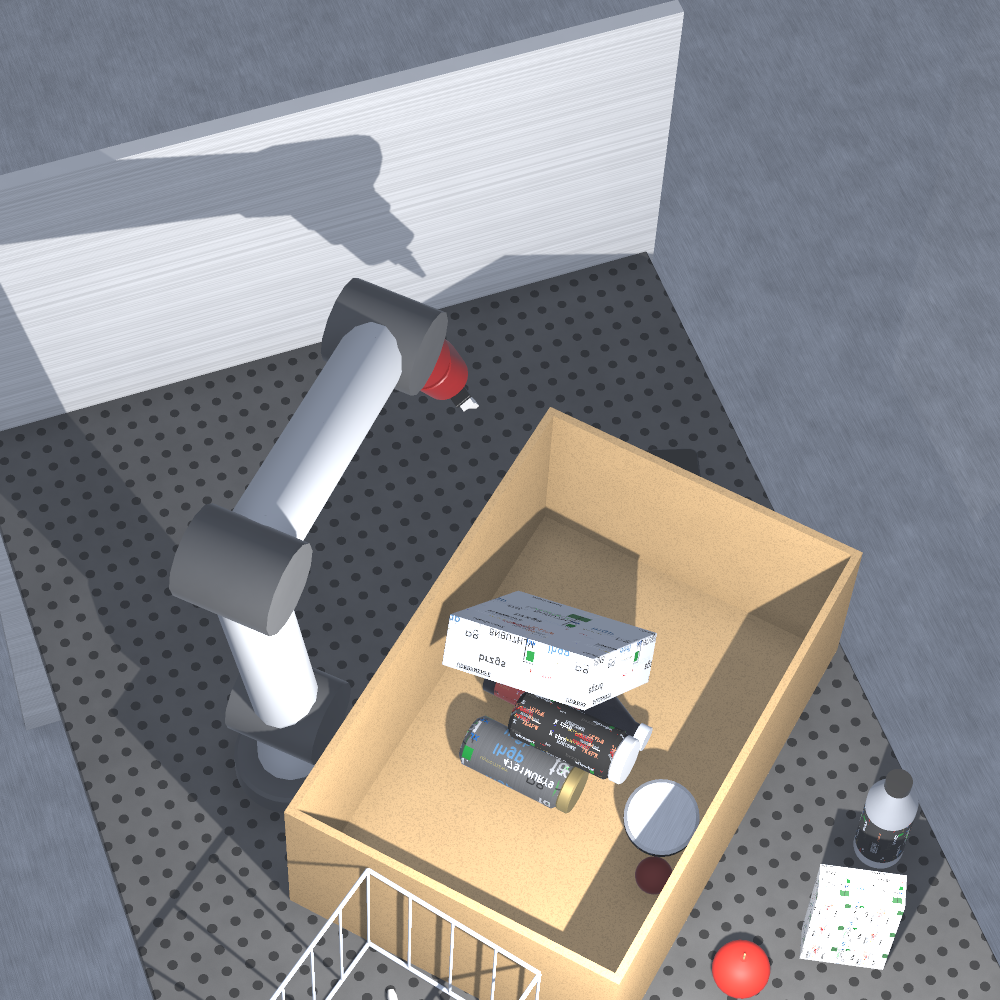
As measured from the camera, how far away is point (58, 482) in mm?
3562

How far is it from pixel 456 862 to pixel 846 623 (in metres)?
1.230

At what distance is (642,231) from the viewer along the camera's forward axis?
12.282 ft

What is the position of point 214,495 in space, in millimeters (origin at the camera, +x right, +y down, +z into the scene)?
(-349, -5, 3560)

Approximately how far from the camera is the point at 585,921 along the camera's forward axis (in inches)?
128.66

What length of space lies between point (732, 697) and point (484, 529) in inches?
14.66

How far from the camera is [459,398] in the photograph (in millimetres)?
3342

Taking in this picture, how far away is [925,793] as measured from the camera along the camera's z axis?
4.219 meters

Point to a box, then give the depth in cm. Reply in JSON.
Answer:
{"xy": [853, 916], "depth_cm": 314.6}

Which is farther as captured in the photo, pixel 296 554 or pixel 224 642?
pixel 224 642

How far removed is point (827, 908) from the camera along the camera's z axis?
3.138 meters

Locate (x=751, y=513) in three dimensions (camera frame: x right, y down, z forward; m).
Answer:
(0.287, 0.015, 3.322)

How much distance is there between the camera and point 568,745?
326.9cm

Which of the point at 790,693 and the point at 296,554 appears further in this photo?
the point at 790,693

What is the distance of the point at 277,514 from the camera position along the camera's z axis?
9.460ft

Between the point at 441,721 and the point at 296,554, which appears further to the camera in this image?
the point at 441,721

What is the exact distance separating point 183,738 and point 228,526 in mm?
607

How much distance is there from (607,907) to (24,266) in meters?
0.990
